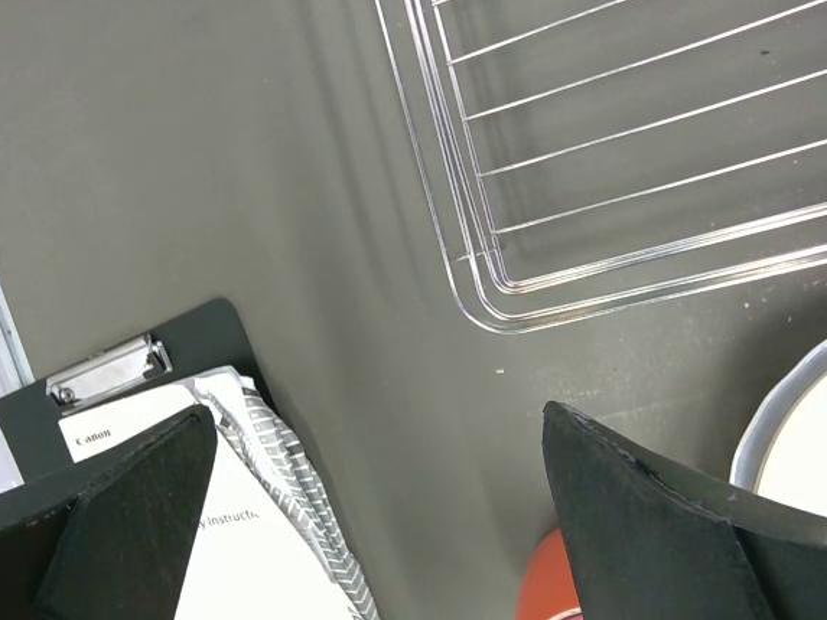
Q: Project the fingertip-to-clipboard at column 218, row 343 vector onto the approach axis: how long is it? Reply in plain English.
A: The along-axis distance from the fingertips to the clipboard at column 218, row 343 works out to 15.2 cm.
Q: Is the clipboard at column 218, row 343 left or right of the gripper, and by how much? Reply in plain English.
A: Compared with the fingertips, the clipboard at column 218, row 343 sits off to the side by 10.2 cm to the left.
